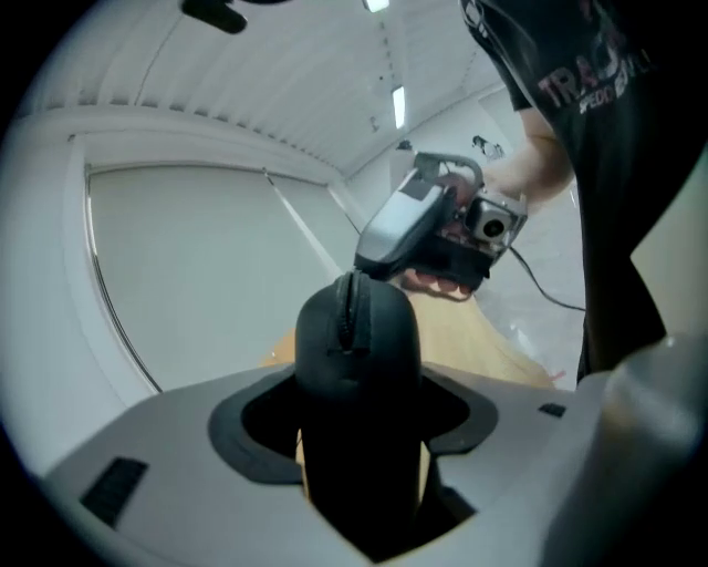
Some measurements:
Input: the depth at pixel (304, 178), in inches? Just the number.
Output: 98.2
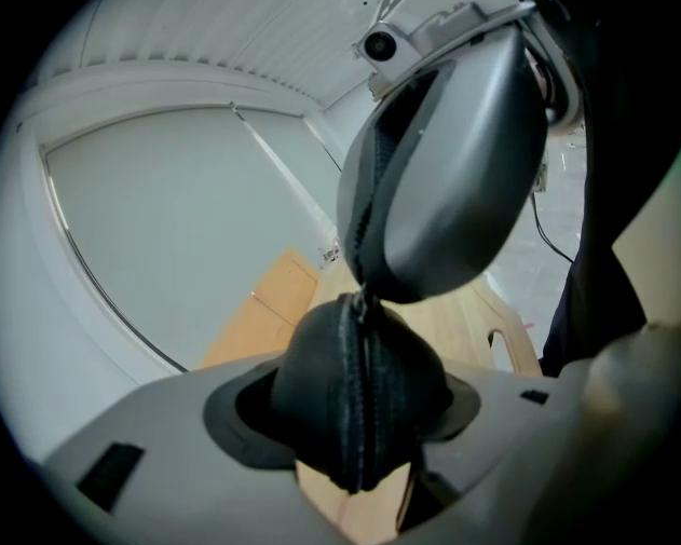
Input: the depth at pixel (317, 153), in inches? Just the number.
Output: 91.4
